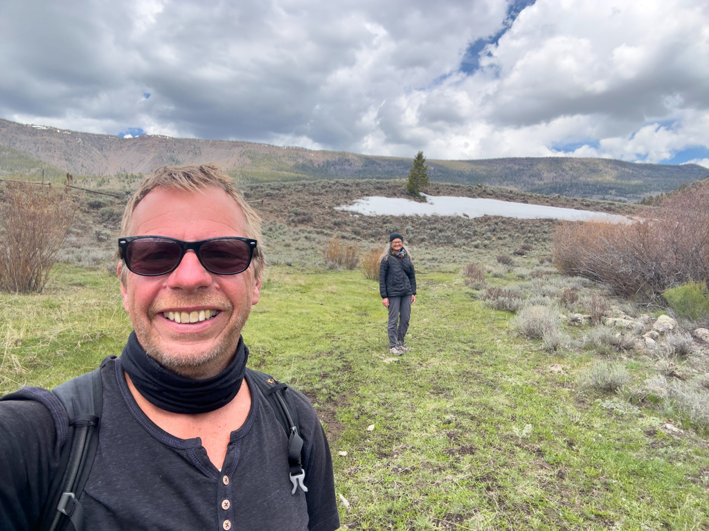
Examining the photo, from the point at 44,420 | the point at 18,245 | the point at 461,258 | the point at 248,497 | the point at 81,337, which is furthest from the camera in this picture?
the point at 461,258

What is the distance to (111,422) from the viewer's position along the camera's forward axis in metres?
0.89

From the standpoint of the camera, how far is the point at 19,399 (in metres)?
0.86

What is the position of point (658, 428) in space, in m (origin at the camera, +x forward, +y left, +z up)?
(3.57, -3.05, -1.64)

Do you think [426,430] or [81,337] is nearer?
[426,430]

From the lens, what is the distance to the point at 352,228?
27.7 m

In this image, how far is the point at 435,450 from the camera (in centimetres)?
331

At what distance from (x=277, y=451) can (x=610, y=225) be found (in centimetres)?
1279

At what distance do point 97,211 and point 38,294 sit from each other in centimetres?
1960

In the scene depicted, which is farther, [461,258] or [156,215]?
[461,258]

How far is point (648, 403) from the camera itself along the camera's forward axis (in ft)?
13.2

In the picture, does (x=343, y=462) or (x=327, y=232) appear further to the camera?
(x=327, y=232)

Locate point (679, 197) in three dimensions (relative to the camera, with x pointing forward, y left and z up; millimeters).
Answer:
(8648, -7913, 1660)

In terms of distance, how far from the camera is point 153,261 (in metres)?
1.11

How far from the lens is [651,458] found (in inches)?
123

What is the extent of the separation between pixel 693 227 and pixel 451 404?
7594 millimetres

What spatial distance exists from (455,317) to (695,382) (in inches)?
175

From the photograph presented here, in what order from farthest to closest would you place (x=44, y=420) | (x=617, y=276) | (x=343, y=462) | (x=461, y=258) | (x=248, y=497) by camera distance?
1. (x=461, y=258)
2. (x=617, y=276)
3. (x=343, y=462)
4. (x=248, y=497)
5. (x=44, y=420)

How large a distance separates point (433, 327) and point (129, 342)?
701cm

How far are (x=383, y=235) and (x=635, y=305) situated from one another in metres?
19.4

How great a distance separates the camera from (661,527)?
243 centimetres

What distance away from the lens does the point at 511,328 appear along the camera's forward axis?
280 inches

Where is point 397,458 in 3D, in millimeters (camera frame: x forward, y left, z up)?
(3232, -394, -1754)
